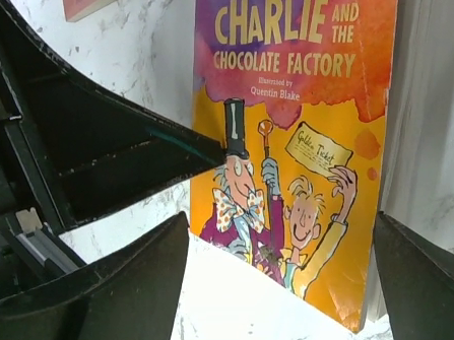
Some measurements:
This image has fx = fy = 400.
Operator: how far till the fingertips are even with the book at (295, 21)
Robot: 75 millimeters
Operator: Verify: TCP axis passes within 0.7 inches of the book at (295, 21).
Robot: no
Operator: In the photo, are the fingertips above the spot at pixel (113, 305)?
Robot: yes
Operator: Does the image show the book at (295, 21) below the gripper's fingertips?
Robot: no
